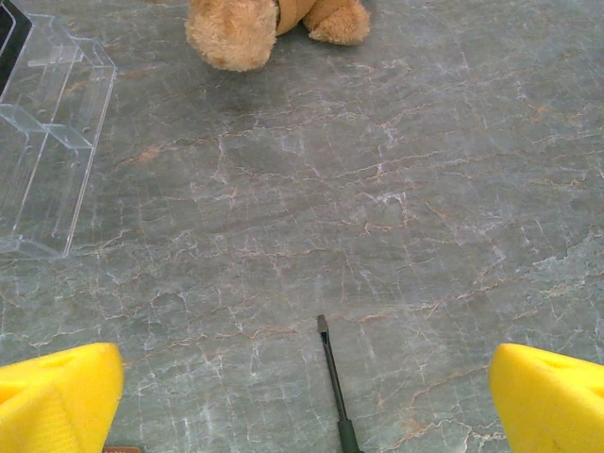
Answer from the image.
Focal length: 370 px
Which way — right or left — should the gripper move to back off from the screwdriver at (330, 377)?
left

The teddy bear at (231, 33) is the target. Which way does the screwdriver at (330, 377) have to move in the image to reach it, right or left?
left

The screwdriver at (330, 377) is the goal: which vertical direction on screen gets the teddy bear at (231, 33) there?
down

